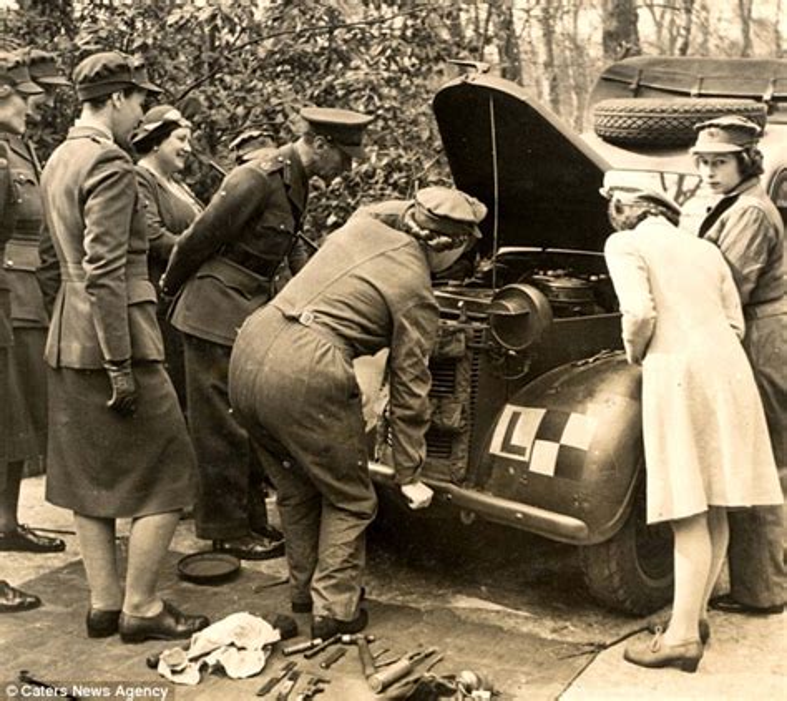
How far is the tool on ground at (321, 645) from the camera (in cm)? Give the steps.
Opposite edges: (304, 656), (341, 635)
Real size ≈ 15.3 cm
Size in the image = √((341 - 304)² + (656 - 635)²) = 43 px
Focal length ≈ 1170 px
Depth = focal length × real size / size in the image = 1170 × 15.3 / 43 = 416.3 cm
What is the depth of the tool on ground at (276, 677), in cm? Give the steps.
Opposite edges: (257, 696), (295, 662)
Real size ≈ 17.5 cm
Size in the image = √((295 - 257)² + (696 - 662)²) = 51 px
Depth = focal length × real size / size in the image = 1170 × 17.5 / 51 = 401.5 cm
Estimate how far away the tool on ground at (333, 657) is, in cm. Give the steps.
Opposite edges: (321, 667), (345, 648)
Real size ≈ 10.9 cm
Size in the image = √((345 - 321)² + (667 - 648)²) = 31 px
Depth = focal length × real size / size in the image = 1170 × 10.9 / 31 = 411.4 cm
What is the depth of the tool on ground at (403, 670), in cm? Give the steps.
Opposite edges: (369, 688), (436, 648)
Real size ≈ 25.4 cm
Size in the image = √((436 - 369)² + (688 - 648)²) = 78 px
Depth = focal length × real size / size in the image = 1170 × 25.4 / 78 = 381.0 cm
